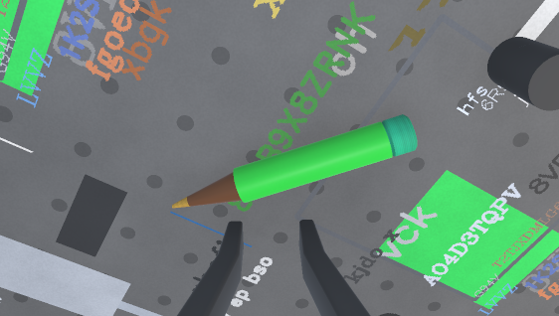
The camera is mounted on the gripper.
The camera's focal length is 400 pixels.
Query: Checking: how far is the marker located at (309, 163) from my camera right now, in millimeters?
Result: The camera is 135 millimeters from the marker located at (309, 163).
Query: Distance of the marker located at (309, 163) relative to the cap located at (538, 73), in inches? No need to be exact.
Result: approx 3 inches
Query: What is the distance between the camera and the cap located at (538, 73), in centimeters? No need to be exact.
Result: 11 centimeters or so.
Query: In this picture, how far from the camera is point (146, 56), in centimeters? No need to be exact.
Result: Maybe 13 centimeters.
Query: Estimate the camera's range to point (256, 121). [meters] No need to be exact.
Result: Somewhere near 0.14 meters.
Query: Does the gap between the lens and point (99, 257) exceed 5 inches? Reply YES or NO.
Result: YES
